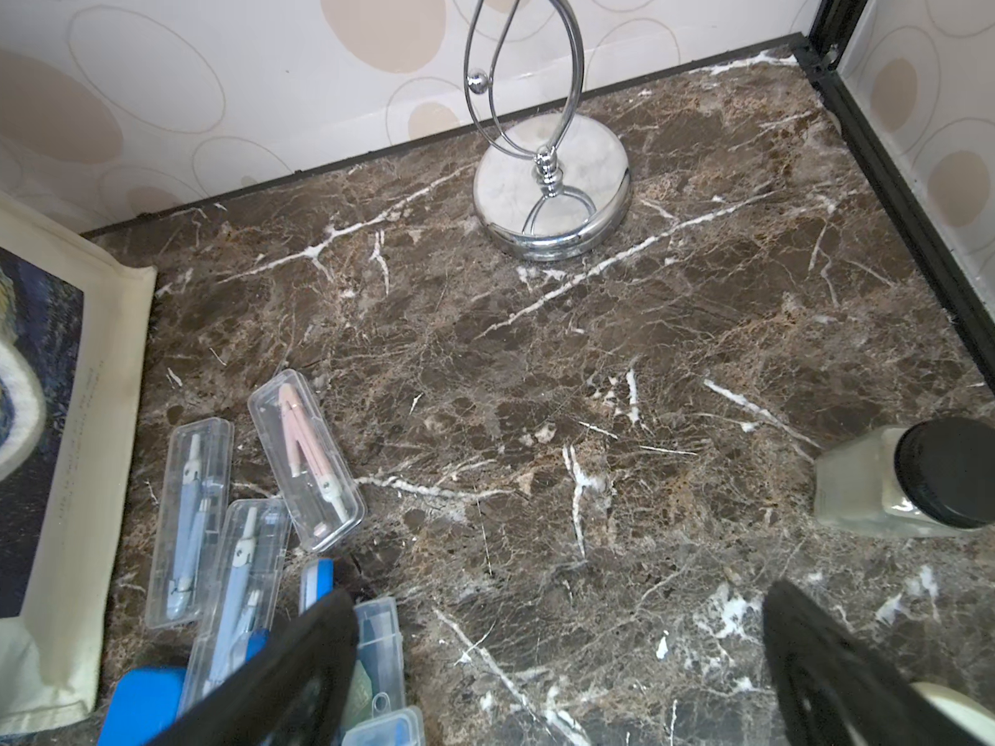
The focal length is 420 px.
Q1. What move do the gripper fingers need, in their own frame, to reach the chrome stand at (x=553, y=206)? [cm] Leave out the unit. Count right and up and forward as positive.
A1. [-0.6, 4.6, 31.8]

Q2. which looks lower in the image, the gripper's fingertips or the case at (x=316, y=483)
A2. the gripper's fingertips

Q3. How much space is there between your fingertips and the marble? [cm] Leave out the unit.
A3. 21.7

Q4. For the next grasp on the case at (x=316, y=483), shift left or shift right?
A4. left

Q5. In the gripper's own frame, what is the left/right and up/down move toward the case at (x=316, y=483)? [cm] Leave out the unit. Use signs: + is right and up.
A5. [-18.0, -12.0]

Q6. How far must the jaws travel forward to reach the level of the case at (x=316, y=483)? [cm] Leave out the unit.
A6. 17.8

